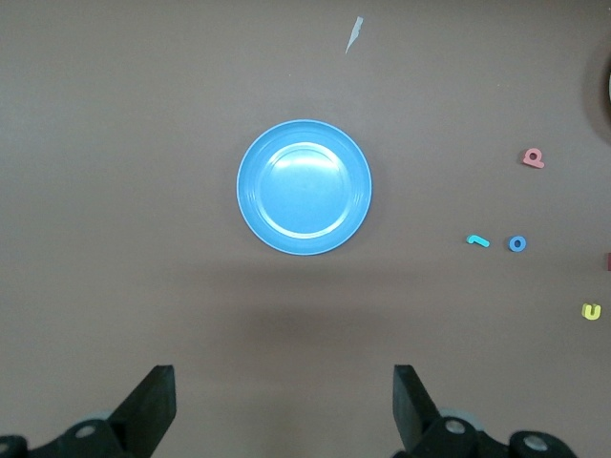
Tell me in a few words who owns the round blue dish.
Can't tell from the photo.

Distance from the spot at (240,265) to the spot at (587,302) in millimetres?
551mm

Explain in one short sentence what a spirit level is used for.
It checks whether a surface is perfectly horizontal or vertical.

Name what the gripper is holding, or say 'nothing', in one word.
Nothing

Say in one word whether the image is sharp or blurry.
Sharp

I'd like the distance from the camera to the spot at (71,356). Answer in millimetres.
602mm

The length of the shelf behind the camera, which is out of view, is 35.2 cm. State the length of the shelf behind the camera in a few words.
35.2 cm

What distance separates the blue plate at (304,187) from the camera in millimetres?
561mm

Less than 300mm between the lens and the spot at (559,206)?
no

